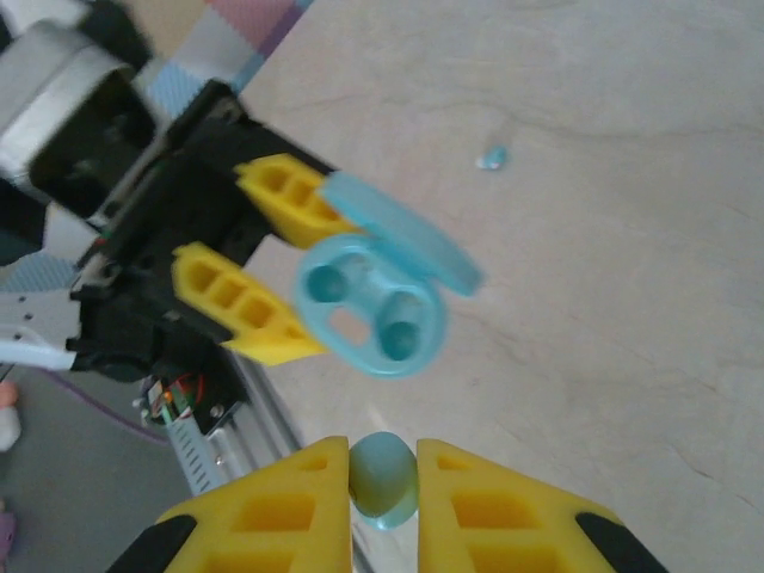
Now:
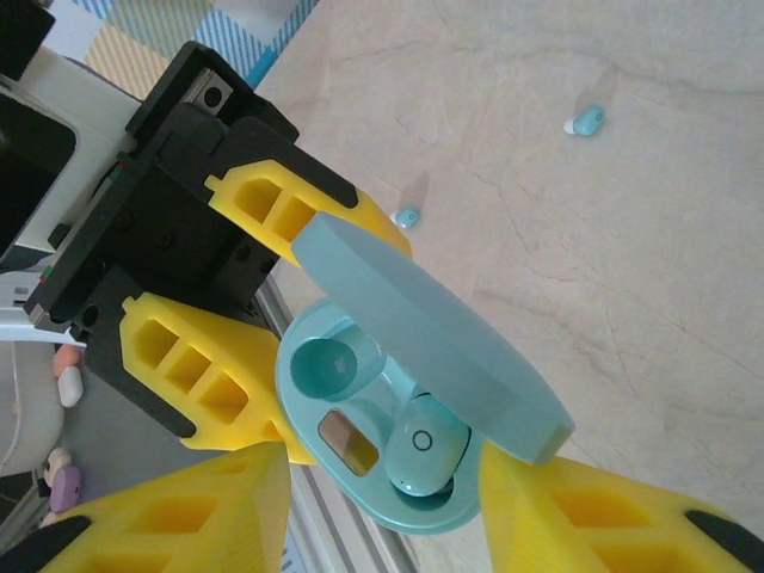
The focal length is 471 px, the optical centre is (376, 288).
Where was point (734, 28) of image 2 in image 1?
[594, 90]
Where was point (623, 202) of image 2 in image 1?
[525, 221]
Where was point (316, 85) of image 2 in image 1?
hidden
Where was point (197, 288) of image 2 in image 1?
hidden
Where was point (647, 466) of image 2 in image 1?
[555, 433]
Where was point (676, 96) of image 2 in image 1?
[558, 138]
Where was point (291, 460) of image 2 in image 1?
moved
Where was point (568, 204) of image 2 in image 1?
[483, 225]
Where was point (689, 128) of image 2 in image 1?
[569, 162]
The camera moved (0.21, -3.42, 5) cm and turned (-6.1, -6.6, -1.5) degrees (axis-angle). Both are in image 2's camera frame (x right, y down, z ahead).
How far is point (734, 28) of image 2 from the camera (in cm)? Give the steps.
Same point in image 1: (594, 90)
Lens distortion: small
Corrected for the turn = (594, 90) rotated by (6.1, 6.6, 1.5) degrees = (685, 19)
Disparity in x = 685 - 734 = -49 px
Pixels from centre = 685 - 376 = 309 px
Depth = (focal length * move right - pixels from centre * move ahead) / disparity = (471 * 0.21 - 309 * 5) / (-49) = (98.91 - 1545) / (-49) = -1446.09 / (-49) = 29.5 cm
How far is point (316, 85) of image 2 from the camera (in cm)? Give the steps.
Same point in image 1: hidden, so can't triangulate
Estimated depth ~ 53.5 cm
